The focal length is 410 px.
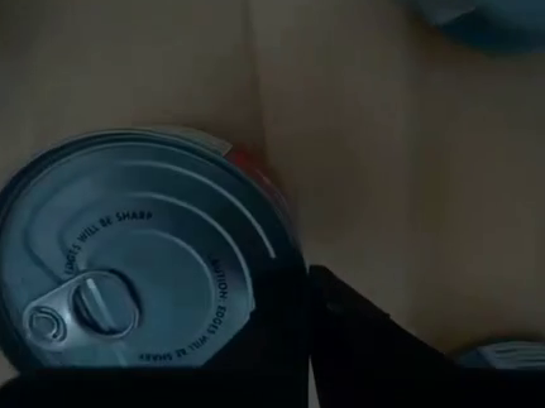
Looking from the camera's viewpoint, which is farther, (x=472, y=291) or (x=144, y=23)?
(x=472, y=291)

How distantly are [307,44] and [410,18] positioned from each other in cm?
3.0

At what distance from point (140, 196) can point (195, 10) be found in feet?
0.19

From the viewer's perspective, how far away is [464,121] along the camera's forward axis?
127 millimetres

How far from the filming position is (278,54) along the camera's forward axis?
121 millimetres

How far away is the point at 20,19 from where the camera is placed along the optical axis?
117 mm

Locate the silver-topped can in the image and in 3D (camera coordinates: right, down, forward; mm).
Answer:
(142, 258), at (-32, 14, 102)

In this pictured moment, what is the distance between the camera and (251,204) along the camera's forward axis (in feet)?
0.33

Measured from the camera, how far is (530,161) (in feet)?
0.43

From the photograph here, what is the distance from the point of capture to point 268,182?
0.12m

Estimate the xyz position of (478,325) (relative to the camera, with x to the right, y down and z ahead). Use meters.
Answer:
(0.074, 0.043, 0.144)

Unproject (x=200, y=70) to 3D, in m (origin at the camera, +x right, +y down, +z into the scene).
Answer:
(-0.021, -0.039, 0.122)

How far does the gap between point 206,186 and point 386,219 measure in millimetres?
64

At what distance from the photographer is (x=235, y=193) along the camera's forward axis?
3.89 inches

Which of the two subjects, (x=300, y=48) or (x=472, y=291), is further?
(x=472, y=291)

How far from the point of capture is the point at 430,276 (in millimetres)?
139
